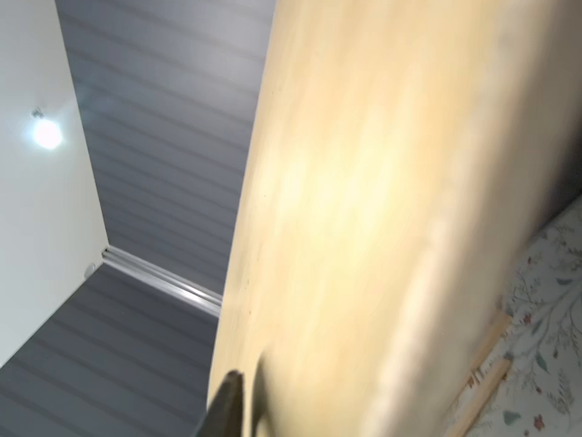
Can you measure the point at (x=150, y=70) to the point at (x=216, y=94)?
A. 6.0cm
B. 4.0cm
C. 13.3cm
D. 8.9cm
C. 13.3cm
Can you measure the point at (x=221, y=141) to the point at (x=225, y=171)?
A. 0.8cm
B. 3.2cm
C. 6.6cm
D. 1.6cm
C. 6.6cm
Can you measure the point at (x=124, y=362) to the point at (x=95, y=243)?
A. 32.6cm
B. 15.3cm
A. 32.6cm
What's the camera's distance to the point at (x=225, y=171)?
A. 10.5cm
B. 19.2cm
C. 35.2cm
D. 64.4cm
D. 64.4cm
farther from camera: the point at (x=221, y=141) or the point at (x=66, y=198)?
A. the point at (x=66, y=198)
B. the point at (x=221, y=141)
A. the point at (x=66, y=198)
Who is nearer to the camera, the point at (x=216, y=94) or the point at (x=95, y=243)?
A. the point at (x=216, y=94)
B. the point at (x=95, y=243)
A. the point at (x=216, y=94)
